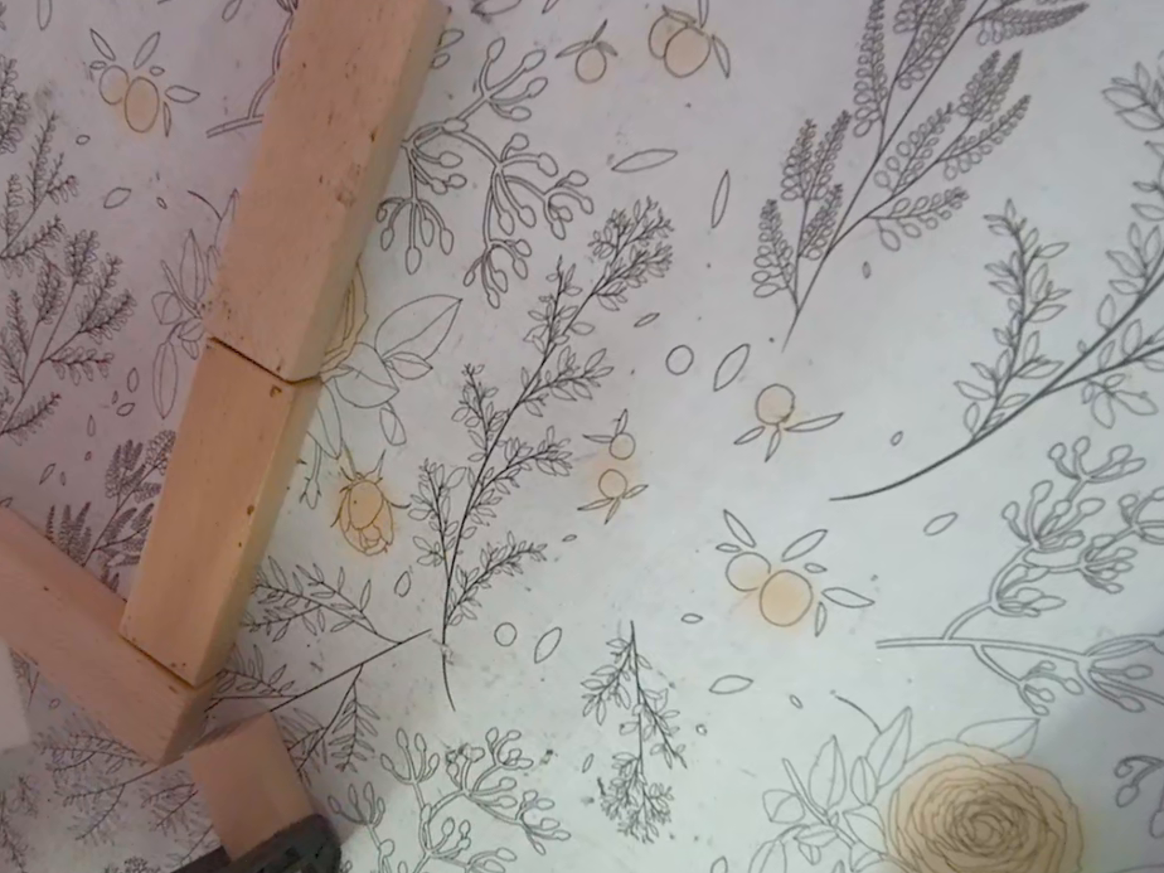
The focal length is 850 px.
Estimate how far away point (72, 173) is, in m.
0.241
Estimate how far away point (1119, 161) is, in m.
0.162
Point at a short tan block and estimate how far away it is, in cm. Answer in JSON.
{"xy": [33, 599], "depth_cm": 25.7}
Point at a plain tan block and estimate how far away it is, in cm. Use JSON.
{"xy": [360, 42], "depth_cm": 19.1}
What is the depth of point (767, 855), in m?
0.214
